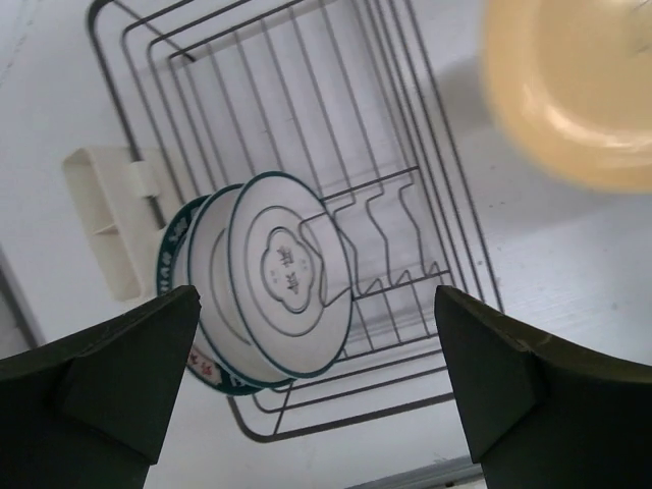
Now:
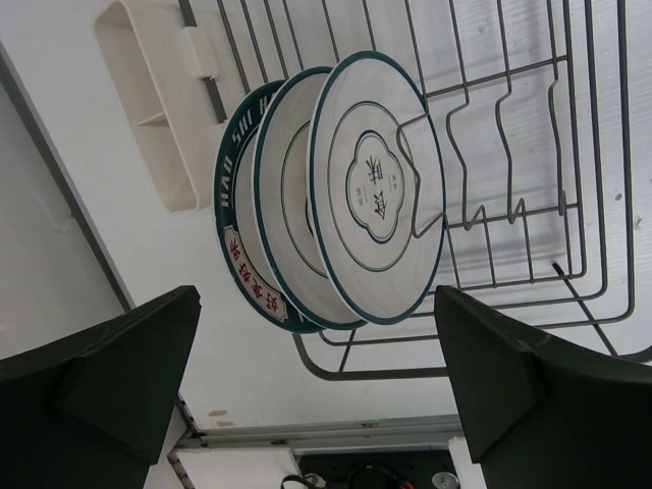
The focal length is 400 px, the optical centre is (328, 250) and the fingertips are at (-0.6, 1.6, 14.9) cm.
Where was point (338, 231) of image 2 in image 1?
[257, 305]
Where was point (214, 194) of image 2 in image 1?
[156, 282]
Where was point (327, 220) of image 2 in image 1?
[246, 296]
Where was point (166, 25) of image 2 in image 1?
[119, 161]
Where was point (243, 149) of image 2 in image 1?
[180, 246]
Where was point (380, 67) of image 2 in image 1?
[283, 182]
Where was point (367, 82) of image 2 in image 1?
[274, 192]
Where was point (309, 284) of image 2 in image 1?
[238, 352]
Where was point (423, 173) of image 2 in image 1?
[327, 257]
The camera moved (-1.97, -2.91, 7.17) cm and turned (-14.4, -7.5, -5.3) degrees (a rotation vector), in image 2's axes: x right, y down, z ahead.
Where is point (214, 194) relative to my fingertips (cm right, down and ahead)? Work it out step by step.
Match in image 1: (156, 282)
Lens distortion: small
Corrected for the turn = (156, 282) rotated by (14.4, 7.5, 5.3) degrees = (215, 168)
Parallax in y = 168 - 194 = -26 px
Pixels from centre = 168 - 250 = -82 px
Depth = (focal length * move down - pixels from centre * move ahead) / parallax = (400 * (-2.91) - (-82) * 7.17) / (-26) = (-1164 - (-587.94)) / (-26) = -576.06 / (-26) = 22.2 cm
Right of the camera = (x - centre x) * depth / focal length = (214 - 328) * 22.2 / 400 = -6.3 cm
Down from the camera = (y - centre y) * depth / focal length = (194 - 250) * 22.2 / 400 = -3.1 cm
From the fingertips = (right, down, depth) - fingertips = (-6.3, -3.1, 22.2) - (-0.6, 1.6, 14.9) = (-5.7, -4.7, 7.3) cm
Between the fingers? no
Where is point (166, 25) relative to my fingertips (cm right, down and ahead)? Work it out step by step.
Match in image 1: (119, 161)
Lens distortion: small, but the parallax is too slight for a reliable depth
Estimated depth ≈ 22.7 cm
Right of the camera ≈ -9.3 cm
Down from the camera ≈ -12.9 cm
From the fingertips = (right, down, depth) - fingertips = (-9.3, -12.9, 22.7) - (-0.6, 1.6, 14.9) = (-8.7, -14.5, 7.8) cm
Between the fingers? no
